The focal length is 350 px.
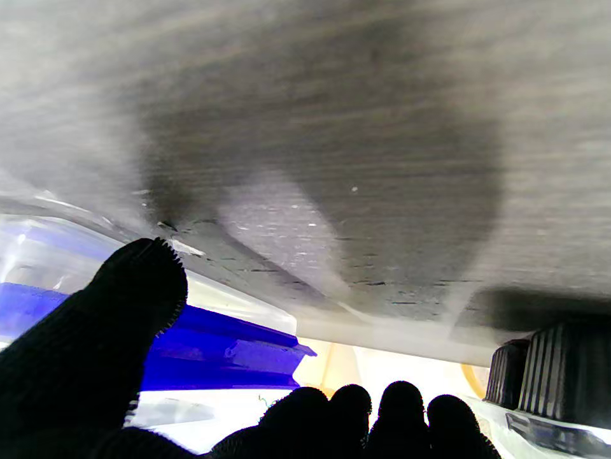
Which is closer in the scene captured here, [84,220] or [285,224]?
[285,224]

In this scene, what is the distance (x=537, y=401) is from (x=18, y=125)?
0.476 ft

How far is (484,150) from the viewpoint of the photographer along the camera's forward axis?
0.132 ft

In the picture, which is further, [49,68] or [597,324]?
[597,324]

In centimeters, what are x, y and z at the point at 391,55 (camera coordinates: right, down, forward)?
(0.8, -1.5, 3.1)

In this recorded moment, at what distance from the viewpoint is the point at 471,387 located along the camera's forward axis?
0.416 m

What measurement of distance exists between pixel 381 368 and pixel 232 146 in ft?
1.498

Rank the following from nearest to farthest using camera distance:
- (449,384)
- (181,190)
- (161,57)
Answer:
1. (161,57)
2. (181,190)
3. (449,384)

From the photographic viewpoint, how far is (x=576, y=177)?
4.2cm

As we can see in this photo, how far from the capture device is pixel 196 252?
0.375 ft

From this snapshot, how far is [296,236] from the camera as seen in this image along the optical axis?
0.265 feet

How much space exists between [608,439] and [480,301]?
0.045 metres

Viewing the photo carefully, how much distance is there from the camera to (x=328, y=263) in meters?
0.103

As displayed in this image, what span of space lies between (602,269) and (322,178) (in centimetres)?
5.9

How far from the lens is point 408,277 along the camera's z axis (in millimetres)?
102

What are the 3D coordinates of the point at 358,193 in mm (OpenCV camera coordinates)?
(8, -6, 56)

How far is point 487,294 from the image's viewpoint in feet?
0.332
